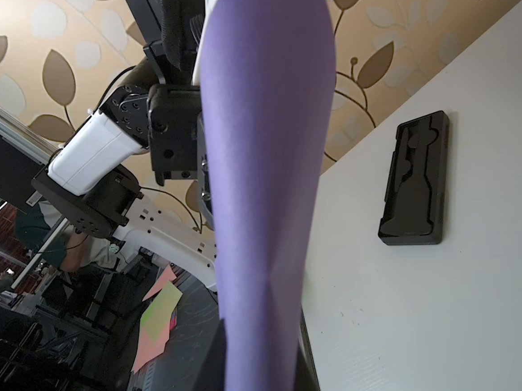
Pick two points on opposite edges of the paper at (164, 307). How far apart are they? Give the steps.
Physical span: about 17.1 cm
Edges: (146, 333), (178, 289)
Span in pixels = sqrt((178 - 146)^2 + (333 - 289)^2) = 54 px
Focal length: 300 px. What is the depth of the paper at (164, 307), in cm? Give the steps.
Distance from the camera = focal length * physical span / span in pixels = 300 * 17.1 / 54 = 95.0 cm
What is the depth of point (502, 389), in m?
0.306
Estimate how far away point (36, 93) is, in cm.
71.2
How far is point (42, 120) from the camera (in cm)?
74.4
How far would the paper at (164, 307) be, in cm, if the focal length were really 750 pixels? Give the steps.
Distance from the camera = focal length * physical span / span in pixels = 750 * 17.1 / 54 = 237.5 cm
